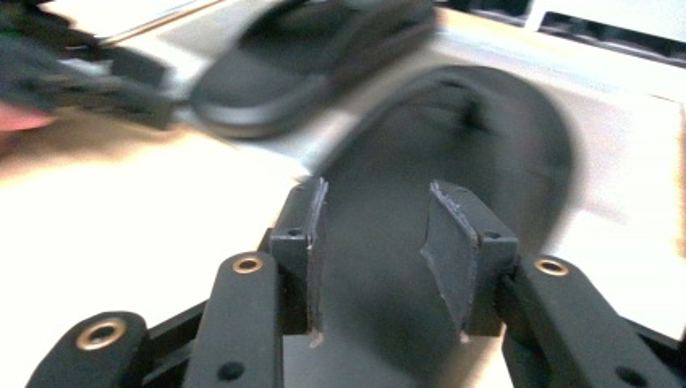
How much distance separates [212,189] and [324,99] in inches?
3.95

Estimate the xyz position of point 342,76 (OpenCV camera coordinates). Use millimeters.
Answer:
(0, -85, 255)

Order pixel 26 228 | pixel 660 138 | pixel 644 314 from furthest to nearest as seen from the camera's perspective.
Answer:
pixel 660 138 > pixel 26 228 > pixel 644 314

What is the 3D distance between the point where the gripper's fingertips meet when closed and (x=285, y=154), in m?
0.138

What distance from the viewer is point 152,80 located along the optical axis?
264mm

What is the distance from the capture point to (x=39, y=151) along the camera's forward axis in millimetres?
232

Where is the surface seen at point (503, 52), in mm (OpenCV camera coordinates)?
(164, -144, 356)

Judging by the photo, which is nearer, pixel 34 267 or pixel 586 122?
pixel 34 267

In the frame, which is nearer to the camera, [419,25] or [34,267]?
[34,267]

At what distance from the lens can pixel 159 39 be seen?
0.343 meters

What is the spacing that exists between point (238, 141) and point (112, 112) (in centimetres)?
7.5

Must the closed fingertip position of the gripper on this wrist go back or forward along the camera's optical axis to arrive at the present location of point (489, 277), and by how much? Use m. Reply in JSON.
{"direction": "back", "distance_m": 0.042}

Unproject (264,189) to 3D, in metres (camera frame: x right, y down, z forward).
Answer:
(-0.048, -0.002, 0.217)

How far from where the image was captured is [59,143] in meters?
0.239

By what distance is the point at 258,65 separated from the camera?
0.255 m

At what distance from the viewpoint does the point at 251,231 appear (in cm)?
19.6

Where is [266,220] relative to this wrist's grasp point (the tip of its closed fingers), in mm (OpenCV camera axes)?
(-52, 9, 89)

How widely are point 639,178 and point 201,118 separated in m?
0.294

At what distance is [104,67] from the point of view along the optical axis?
0.243 meters

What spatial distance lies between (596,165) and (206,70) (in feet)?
0.924

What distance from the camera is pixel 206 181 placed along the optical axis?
0.723ft

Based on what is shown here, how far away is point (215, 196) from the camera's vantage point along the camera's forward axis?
0.213m

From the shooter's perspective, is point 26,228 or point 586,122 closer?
point 26,228

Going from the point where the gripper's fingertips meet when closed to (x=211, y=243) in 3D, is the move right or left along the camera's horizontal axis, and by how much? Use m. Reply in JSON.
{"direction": "left", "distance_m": 0.080}

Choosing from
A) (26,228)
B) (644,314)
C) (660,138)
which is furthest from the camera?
(660,138)

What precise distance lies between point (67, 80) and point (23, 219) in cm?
8.4

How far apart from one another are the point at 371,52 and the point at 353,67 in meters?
0.023
